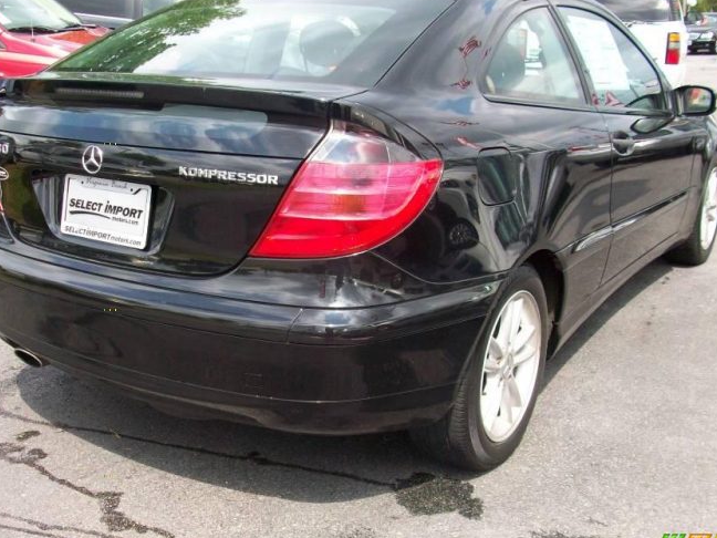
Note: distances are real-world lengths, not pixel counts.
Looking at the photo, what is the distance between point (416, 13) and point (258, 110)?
815 mm

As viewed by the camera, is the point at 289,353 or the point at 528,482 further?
the point at 528,482

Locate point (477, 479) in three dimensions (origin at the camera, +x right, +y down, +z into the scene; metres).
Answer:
(0.39, 0.69, 2.97)

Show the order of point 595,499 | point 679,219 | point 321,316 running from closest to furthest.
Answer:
1. point 321,316
2. point 595,499
3. point 679,219

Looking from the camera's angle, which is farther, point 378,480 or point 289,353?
point 378,480

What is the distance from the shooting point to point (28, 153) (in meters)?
2.79

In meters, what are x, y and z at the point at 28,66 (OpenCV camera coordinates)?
(-2.36, -1.44, 6.31)

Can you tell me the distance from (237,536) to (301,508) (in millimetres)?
241

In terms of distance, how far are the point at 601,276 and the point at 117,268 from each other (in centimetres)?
203

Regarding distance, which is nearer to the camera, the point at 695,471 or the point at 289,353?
the point at 289,353

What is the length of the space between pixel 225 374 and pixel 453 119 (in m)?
1.02

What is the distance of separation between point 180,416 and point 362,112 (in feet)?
3.46

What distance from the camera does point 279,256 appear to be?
7.94 feet

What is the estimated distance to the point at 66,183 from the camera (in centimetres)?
272

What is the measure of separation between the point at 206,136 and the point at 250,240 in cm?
32

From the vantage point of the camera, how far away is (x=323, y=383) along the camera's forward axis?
245 centimetres

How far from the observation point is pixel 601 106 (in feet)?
12.1

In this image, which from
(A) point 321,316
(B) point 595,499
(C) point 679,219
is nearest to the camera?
(A) point 321,316

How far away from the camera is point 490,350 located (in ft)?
9.58

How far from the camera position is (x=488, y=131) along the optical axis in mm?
2811

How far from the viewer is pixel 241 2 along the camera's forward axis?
3.39m

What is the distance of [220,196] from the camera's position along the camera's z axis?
2.46 m

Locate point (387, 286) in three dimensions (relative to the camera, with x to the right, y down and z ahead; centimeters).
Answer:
(8, 5, 244)
